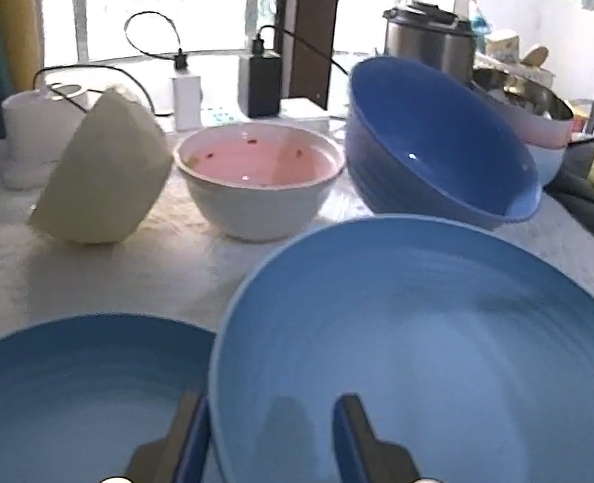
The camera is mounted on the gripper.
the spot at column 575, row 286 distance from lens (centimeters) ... 18.4
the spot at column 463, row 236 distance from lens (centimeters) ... 20.2
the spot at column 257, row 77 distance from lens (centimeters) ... 43.7
